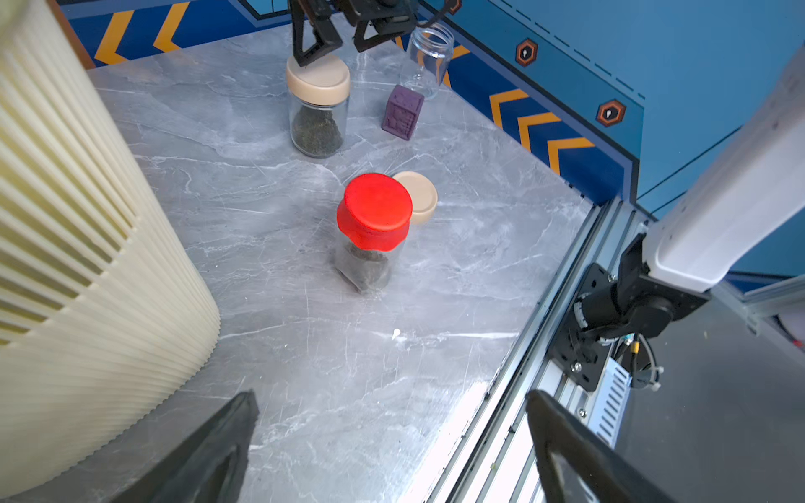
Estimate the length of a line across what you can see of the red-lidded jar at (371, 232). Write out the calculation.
Actual size ~ 6.5 cm
Opposite edges: (337, 218), (402, 245)
Apparent size = sqrt((402 - 337)**2 + (245 - 218)**2) = 70 px
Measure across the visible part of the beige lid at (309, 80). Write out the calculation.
Actual size ~ 7.8 cm
Opposite edges: (287, 81), (349, 79)
Apparent size = sqrt((349 - 287)**2 + (81 - 79)**2) = 62 px
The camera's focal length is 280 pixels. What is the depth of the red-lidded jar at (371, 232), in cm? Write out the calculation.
Depth = focal length * actual size / apparent size = 280 * 6.5 / 70 = 26.0 cm
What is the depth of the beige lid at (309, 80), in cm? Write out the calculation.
Depth = focal length * actual size / apparent size = 280 * 7.8 / 62 = 35.2 cm
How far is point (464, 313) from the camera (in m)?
0.38
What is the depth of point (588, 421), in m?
0.35
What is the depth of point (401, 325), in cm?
35.1
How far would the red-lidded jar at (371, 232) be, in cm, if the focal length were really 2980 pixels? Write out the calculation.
Depth = focal length * actual size / apparent size = 2980 * 6.5 / 70 = 276.7 cm
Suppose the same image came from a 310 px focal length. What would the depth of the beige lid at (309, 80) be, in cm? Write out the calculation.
Depth = focal length * actual size / apparent size = 310 * 7.8 / 62 = 39.0 cm
